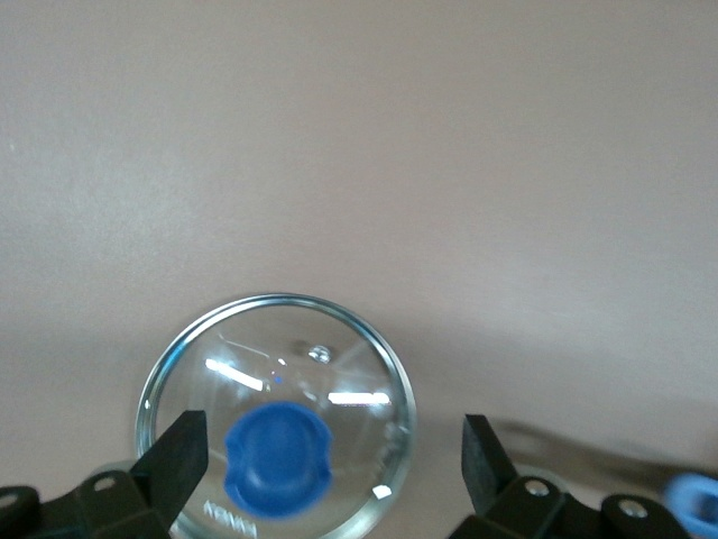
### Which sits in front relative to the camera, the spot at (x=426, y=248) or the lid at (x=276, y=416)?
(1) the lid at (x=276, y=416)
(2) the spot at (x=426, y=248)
(1)

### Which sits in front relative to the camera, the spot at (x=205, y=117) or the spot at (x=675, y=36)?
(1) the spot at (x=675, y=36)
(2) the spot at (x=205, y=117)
(2)

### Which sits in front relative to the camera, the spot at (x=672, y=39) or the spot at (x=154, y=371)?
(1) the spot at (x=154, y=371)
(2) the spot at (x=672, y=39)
(1)

